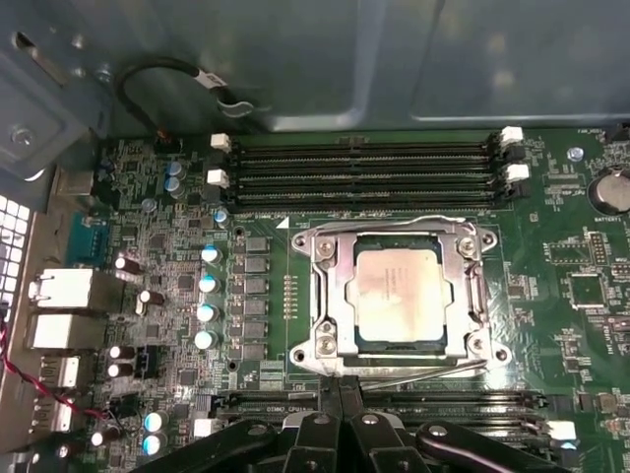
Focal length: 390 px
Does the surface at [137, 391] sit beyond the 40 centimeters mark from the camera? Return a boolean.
false

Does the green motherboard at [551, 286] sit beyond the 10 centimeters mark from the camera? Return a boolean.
true

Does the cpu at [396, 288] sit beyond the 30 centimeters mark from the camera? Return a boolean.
false

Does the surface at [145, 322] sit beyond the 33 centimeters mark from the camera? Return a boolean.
false

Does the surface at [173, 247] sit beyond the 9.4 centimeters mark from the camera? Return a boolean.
true

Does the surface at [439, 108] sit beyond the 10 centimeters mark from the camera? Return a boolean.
true

